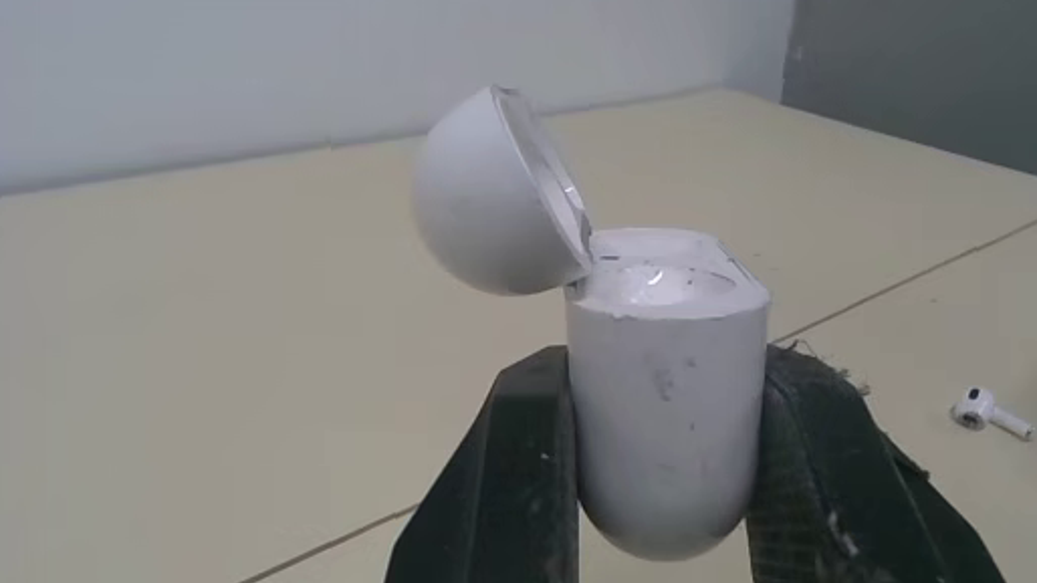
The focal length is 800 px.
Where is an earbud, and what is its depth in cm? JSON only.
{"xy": [977, 410], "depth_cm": 31.6}
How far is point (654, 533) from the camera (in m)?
0.08
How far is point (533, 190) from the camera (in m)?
0.07
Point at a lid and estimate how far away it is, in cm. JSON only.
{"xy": [501, 218], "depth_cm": 7.3}
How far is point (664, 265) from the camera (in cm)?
7.9
